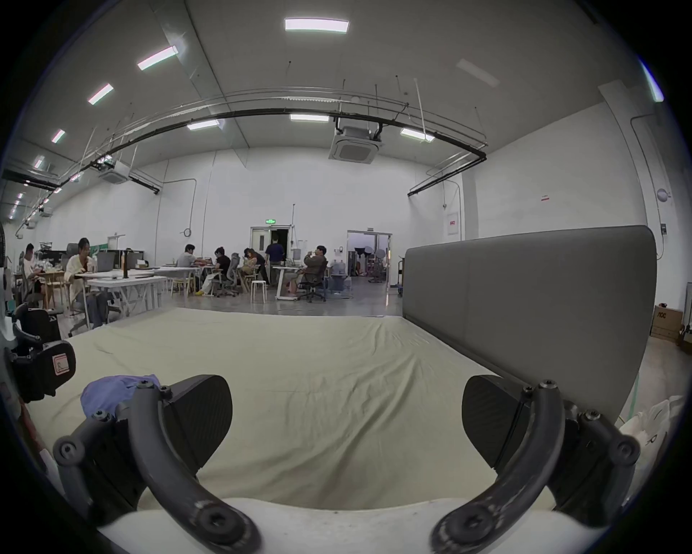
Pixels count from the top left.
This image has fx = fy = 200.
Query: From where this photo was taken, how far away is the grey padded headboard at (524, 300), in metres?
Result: The camera is 0.50 meters from the grey padded headboard at (524, 300).
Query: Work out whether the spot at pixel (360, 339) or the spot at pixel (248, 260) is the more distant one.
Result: The spot at pixel (248, 260) is deeper.
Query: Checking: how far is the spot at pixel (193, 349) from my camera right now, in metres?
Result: Its depth is about 0.68 meters.
